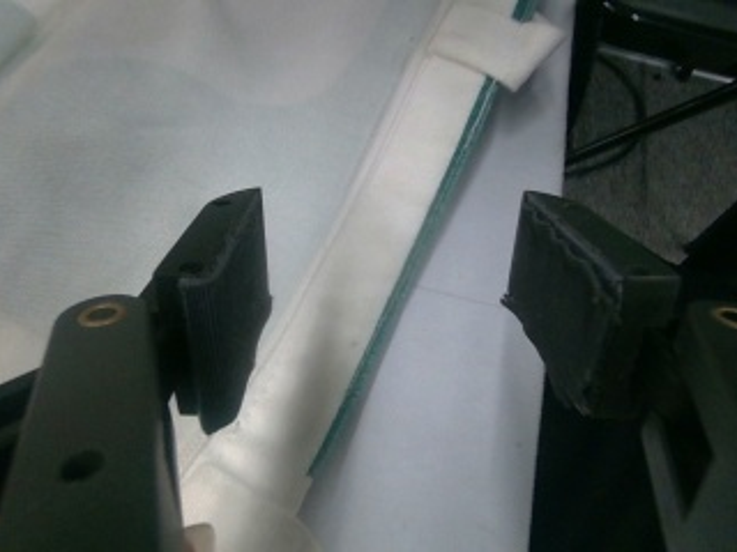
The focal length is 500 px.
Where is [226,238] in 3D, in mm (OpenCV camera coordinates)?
(-25, -7, 89)

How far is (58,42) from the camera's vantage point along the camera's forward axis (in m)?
0.177

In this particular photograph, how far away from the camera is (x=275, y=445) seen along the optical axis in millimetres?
126

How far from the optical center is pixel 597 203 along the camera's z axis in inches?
39.99

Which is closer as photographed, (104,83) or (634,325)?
(634,325)

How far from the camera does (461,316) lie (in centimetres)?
15.7

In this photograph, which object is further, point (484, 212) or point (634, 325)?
point (484, 212)

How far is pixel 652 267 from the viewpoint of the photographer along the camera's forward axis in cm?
7.9

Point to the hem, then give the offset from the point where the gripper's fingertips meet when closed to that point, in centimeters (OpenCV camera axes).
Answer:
[381,251], offset (0.2, -0.3, 4.4)

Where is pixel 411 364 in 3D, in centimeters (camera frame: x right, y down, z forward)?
(1.3, 2.6, 14.9)

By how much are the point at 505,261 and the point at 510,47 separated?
0.078 meters

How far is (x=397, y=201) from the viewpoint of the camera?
0.160 m

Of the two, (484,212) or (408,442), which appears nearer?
(408,442)

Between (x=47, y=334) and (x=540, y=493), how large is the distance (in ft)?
0.488

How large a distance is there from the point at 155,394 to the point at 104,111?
0.139 m

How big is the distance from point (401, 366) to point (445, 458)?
0.028 metres

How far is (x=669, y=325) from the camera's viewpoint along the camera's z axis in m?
0.080

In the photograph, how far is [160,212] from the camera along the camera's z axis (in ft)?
0.500
